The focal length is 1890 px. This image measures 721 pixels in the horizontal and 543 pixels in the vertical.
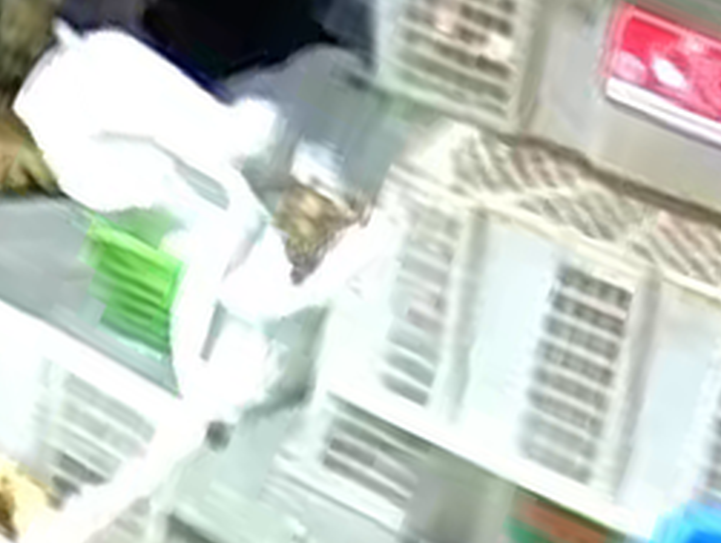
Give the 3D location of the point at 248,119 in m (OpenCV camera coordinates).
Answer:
(-0.098, -0.133, 1.648)

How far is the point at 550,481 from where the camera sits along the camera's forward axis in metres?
1.180

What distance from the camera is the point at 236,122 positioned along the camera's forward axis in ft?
5.373

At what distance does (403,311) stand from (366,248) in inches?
8.04

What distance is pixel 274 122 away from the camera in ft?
5.417

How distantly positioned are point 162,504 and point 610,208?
0.425 metres

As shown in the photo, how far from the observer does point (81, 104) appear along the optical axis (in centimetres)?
149.3

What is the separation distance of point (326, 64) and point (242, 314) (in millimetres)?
351

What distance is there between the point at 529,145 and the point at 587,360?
0.152 m

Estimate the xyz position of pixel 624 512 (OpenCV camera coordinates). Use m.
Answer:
(0.160, 0.146, 1.154)

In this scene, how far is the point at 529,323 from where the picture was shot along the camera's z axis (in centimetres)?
115.7

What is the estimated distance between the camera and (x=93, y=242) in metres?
1.535

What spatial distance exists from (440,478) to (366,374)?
0.628 feet

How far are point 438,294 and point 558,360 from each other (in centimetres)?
8.9

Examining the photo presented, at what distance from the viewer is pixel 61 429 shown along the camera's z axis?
1.285 metres

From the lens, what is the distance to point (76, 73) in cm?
149.9

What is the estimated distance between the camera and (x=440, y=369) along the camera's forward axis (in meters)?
1.200

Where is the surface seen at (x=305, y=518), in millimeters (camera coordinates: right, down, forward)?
(-40, 180, 1405)
